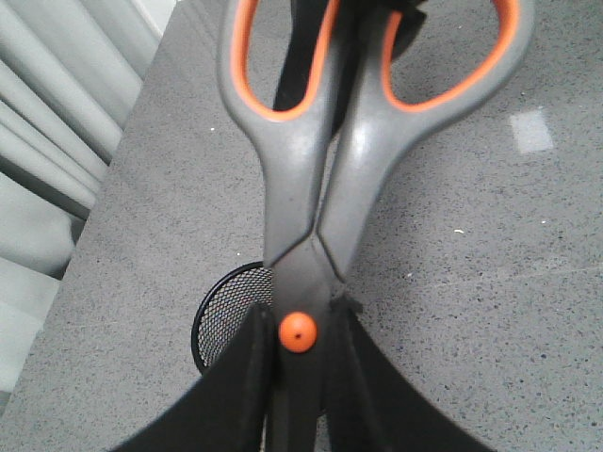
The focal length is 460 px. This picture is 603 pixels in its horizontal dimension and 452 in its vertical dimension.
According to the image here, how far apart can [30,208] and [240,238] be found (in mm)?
275

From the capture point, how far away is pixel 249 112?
0.121 m

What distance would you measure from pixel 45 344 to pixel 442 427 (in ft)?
1.727

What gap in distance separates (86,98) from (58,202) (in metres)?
0.154

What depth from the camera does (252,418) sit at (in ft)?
0.223

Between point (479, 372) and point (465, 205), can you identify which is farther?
point (465, 205)

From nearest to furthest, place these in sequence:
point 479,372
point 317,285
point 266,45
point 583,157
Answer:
1. point 317,285
2. point 479,372
3. point 583,157
4. point 266,45

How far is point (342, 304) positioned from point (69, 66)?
2.287ft

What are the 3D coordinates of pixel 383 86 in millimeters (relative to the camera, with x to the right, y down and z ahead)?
(21, -31, 120)

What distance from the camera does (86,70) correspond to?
27.43 inches

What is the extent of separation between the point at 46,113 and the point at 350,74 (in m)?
0.590

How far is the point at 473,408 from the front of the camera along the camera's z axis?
1.042 feet

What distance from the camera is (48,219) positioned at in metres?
0.588

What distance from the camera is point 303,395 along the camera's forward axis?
0.112 m

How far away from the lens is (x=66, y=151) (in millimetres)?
628

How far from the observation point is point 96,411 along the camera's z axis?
421 mm

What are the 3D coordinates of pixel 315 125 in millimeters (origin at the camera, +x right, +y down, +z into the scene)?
(3, -21, 120)

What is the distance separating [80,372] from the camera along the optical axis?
1.488ft

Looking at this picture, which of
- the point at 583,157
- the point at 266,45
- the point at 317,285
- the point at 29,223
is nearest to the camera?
the point at 317,285

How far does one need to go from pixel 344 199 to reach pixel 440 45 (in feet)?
1.653

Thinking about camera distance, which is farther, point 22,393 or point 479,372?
point 22,393

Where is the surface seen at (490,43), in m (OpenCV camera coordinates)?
(0.213, -0.185, 0.530)

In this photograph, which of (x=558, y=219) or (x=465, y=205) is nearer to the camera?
(x=558, y=219)
